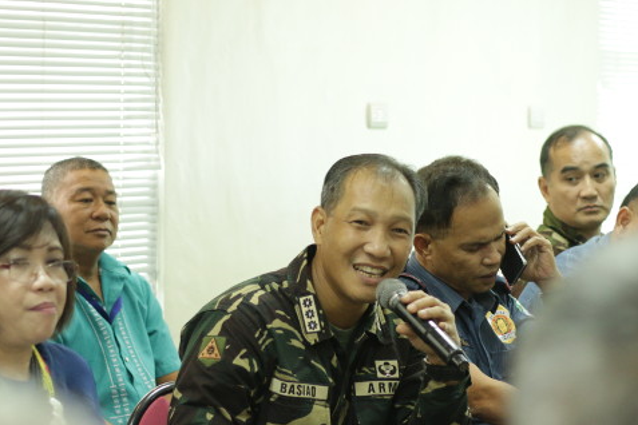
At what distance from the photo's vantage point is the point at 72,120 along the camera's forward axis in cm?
957

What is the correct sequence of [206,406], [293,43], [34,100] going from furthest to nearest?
[293,43] > [34,100] > [206,406]

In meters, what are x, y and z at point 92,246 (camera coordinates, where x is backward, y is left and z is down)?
(-8.00, 0.71, 0.11)

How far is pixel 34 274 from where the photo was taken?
515 centimetres

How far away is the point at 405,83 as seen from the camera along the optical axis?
1190 cm

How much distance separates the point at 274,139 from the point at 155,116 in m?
0.87

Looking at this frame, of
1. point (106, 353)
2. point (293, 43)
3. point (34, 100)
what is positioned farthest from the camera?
point (293, 43)

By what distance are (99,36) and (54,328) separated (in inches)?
183

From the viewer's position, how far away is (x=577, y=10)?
1377 cm

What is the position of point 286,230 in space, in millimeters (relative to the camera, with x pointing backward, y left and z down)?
(-11020, 140, 79)

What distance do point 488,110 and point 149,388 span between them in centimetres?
514

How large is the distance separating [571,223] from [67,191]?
263cm

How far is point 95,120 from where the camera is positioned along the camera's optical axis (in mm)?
9714

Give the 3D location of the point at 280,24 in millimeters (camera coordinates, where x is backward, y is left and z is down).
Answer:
(-10944, 167, -811)

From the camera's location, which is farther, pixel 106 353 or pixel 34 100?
pixel 34 100

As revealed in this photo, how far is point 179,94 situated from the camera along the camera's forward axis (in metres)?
10.3

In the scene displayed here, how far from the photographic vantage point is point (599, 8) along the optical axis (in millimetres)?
14085

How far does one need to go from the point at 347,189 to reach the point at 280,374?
0.67 meters

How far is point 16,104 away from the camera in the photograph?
30.3 ft

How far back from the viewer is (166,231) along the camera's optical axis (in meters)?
10.2

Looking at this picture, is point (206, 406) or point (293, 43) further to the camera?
point (293, 43)

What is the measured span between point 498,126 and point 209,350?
25.3 feet

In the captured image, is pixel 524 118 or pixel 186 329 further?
pixel 524 118
